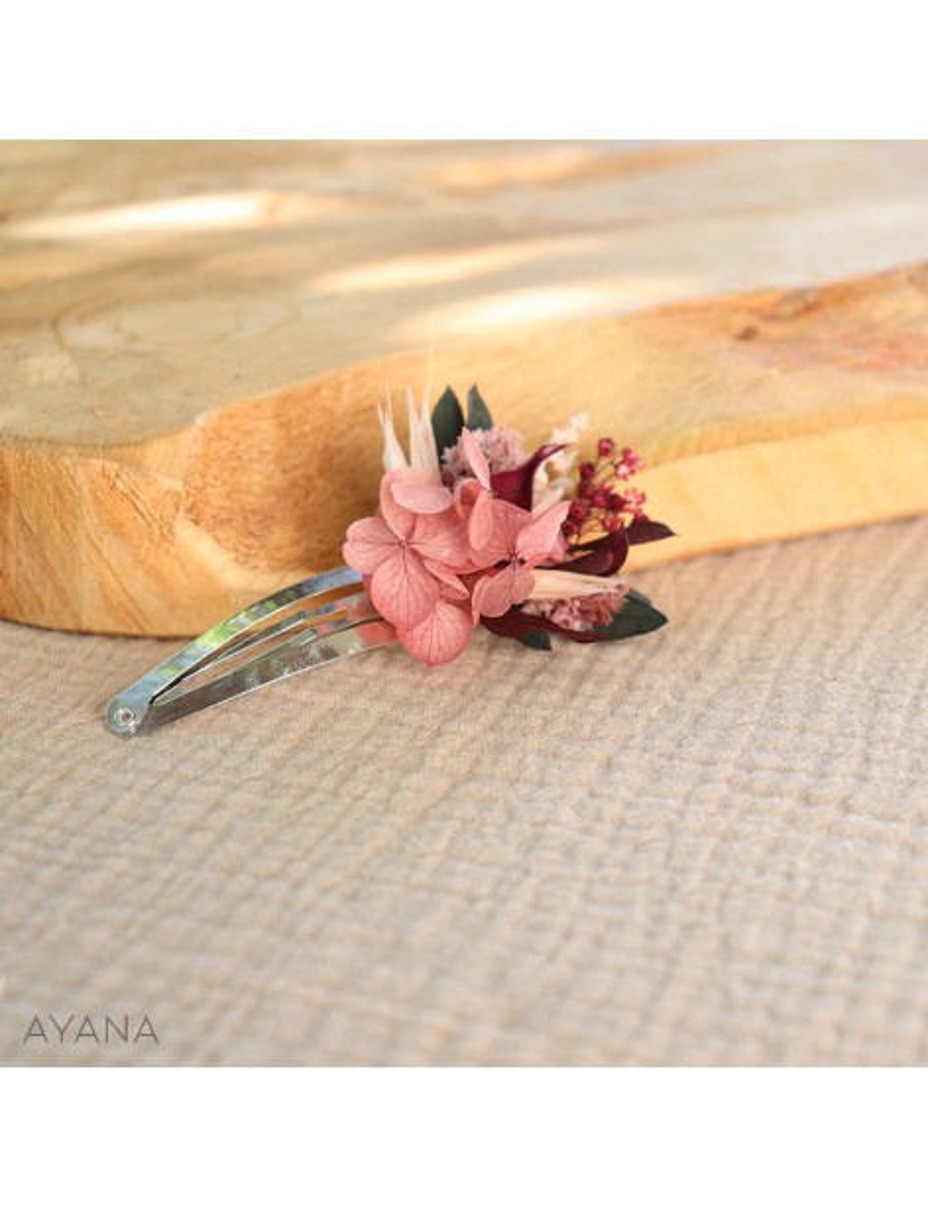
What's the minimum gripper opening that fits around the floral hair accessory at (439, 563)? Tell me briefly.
About 4cm, judging by the image.
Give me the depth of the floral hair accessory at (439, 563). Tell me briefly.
It's roughly 37cm from the lens.
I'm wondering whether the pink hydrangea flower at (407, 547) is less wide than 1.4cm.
No.
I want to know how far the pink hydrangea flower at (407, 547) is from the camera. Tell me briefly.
Somewhere near 37cm.
